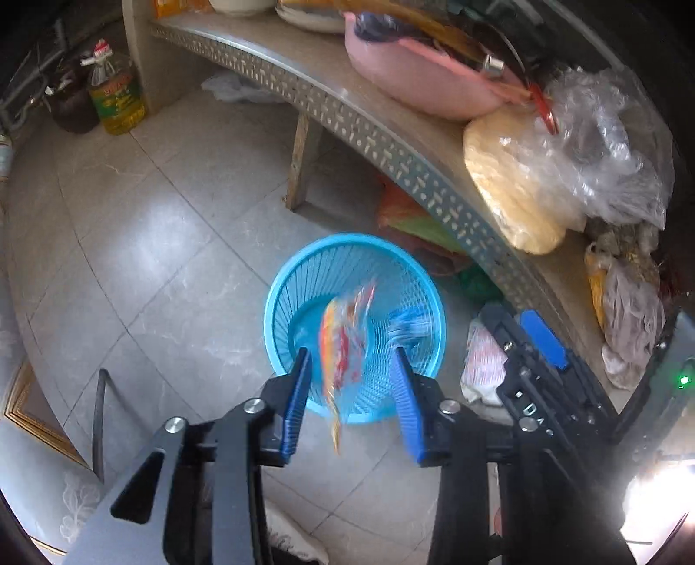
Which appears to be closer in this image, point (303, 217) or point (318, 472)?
point (318, 472)

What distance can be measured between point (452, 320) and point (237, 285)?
50.3 cm

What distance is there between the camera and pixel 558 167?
0.536 feet

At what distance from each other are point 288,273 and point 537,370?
0.29 metres

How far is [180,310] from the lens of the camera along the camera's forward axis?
466mm

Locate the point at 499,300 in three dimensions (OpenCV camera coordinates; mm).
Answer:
(383, 20, 598)

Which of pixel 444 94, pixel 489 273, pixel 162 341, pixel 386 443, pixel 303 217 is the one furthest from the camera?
pixel 303 217

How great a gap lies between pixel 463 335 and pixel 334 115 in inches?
22.41

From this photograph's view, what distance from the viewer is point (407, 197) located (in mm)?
506

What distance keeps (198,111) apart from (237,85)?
143 millimetres

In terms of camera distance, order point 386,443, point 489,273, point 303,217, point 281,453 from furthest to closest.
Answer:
point 303,217, point 386,443, point 489,273, point 281,453

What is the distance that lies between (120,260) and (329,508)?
72.3 cm

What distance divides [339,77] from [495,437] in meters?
0.37

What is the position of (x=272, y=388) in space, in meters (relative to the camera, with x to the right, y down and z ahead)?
(-0.027, 0.035, 0.090)

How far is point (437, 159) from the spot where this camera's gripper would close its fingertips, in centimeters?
23.6

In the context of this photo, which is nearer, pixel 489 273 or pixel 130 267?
pixel 489 273

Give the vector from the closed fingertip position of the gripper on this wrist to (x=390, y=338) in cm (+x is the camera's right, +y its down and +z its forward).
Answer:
(7.5, 4.6, 32.5)

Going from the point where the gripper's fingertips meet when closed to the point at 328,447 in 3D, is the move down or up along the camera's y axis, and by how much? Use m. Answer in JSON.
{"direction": "down", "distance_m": 0.283}

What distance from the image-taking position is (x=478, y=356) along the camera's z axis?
56.2 cm

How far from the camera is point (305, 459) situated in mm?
461

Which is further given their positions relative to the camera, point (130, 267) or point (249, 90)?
point (249, 90)

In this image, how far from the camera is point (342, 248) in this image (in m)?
0.38

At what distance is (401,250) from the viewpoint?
0.38 meters

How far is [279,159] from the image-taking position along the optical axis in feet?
1.99

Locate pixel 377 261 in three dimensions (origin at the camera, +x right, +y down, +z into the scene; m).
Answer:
(0.046, -0.047, 0.405)

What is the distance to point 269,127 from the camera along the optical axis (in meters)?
0.62

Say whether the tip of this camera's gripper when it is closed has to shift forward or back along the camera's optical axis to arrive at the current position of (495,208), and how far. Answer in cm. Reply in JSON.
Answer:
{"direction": "forward", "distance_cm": 11.5}
